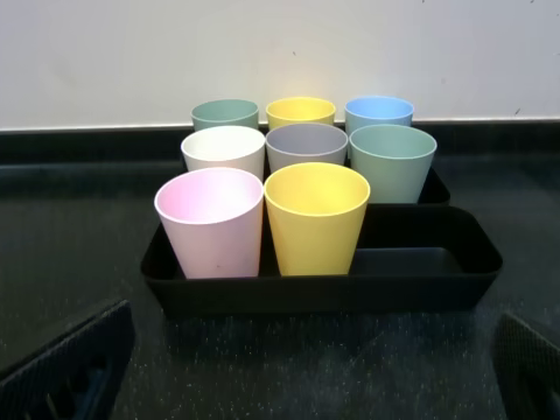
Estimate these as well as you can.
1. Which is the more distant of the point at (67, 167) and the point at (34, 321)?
point at (67, 167)
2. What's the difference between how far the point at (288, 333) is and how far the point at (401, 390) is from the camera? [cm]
4.2
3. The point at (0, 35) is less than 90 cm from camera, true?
yes
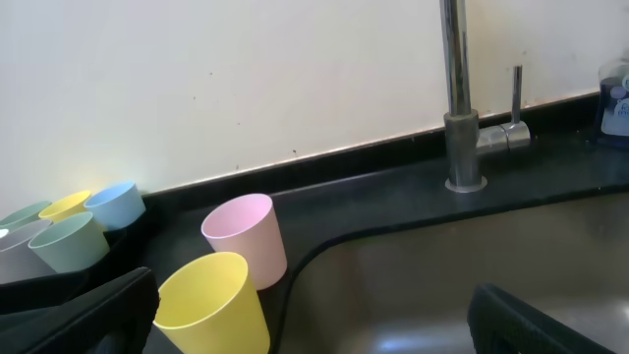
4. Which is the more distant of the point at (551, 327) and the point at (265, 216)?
point at (265, 216)
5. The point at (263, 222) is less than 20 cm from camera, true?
no
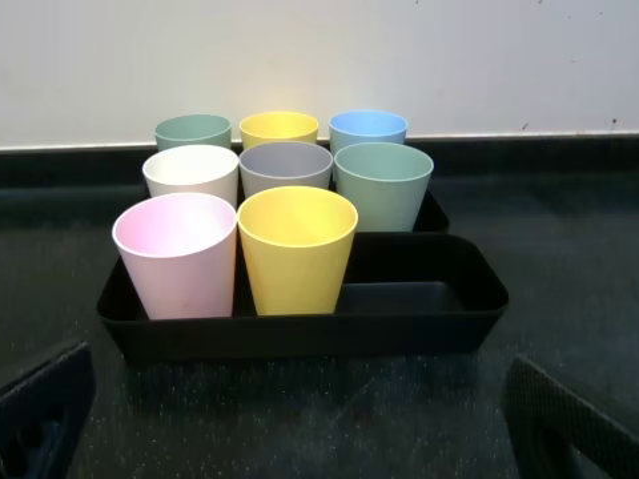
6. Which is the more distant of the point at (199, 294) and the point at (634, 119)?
point at (634, 119)
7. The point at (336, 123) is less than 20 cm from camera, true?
no
